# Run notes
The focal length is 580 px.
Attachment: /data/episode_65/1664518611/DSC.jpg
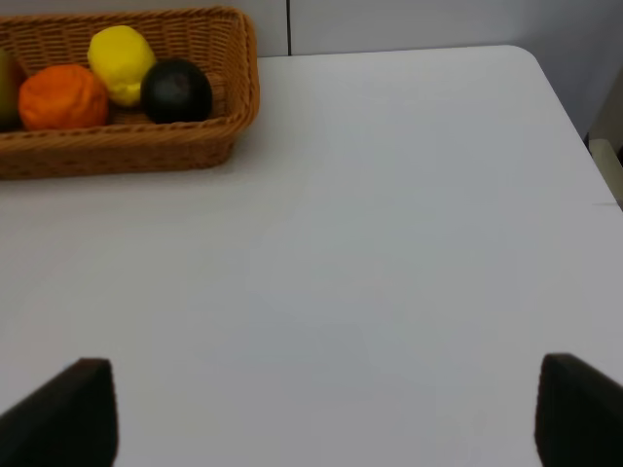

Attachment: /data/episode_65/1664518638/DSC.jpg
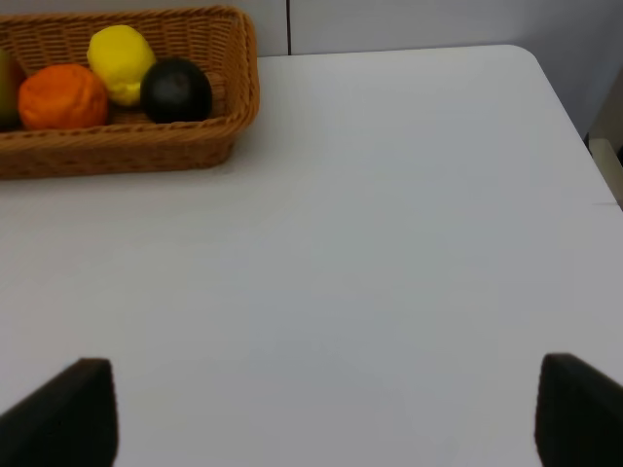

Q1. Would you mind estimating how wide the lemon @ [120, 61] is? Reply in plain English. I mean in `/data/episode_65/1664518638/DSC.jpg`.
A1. About 5.5 cm, judging by the image.

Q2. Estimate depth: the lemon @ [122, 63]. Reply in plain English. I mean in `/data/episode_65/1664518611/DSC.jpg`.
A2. That's 52.9 cm.

